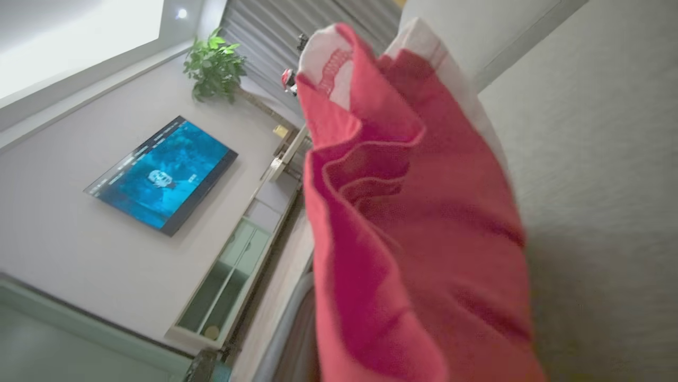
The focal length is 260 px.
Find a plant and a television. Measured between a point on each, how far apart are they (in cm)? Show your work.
Plant: at (213, 65), depth ≈ 291.3 cm
Television: at (159, 182), depth ≈ 231.9 cm
Offset in the image plane ≈ 140.3 cm
Depth offset = 291.3 − 231.9 = 59.4 cm
Total distance = √(offset in the image plane² + depth offset²) = √(140.3² + 59.4²) = 152.4 cm
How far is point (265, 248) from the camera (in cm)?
229.6
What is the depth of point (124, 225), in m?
2.05
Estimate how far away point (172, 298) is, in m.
2.00
